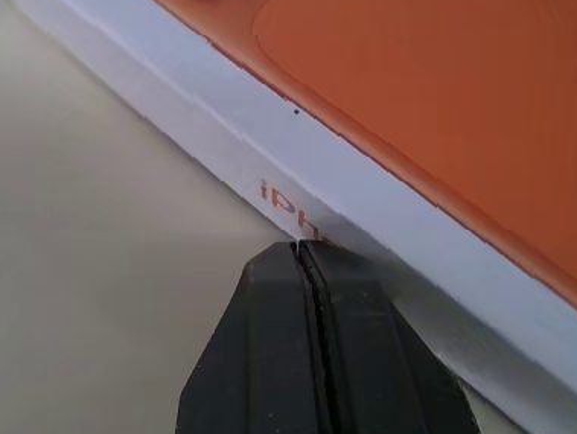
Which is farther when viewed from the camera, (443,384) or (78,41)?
(78,41)

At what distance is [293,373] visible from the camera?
6.2cm

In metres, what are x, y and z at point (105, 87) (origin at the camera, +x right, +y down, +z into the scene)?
(-0.037, -0.026, 0.120)

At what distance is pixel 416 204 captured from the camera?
3.31 inches

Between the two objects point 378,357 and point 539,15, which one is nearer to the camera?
point 378,357

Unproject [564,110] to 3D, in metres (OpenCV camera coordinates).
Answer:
(0.040, -0.016, 0.091)

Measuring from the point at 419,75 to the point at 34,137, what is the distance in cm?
7.1

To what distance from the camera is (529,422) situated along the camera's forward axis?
9.5cm

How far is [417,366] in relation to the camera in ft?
0.22

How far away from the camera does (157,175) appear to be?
0.370 feet

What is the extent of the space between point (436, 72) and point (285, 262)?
0.04 m

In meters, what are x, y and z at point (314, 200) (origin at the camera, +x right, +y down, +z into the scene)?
(0.003, -0.002, 0.085)

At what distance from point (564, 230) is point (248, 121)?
4.6cm

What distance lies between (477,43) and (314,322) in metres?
0.05

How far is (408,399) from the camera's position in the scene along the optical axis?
0.06 m

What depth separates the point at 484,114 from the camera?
8.9 centimetres

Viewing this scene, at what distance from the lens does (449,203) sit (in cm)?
8.4

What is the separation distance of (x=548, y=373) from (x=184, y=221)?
63 millimetres

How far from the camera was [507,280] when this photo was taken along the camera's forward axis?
8.1cm
